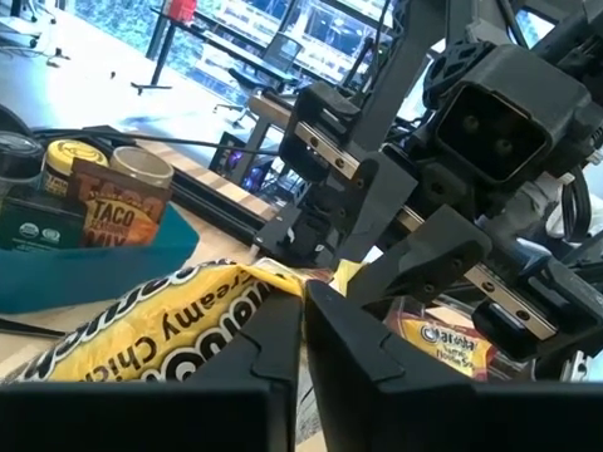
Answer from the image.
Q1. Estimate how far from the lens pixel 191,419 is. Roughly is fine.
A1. It's 3 centimetres away.

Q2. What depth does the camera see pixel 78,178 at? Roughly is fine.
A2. Pixel 78,178 sits about 32 centimetres away.

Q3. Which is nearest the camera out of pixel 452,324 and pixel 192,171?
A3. Pixel 452,324 is in front.

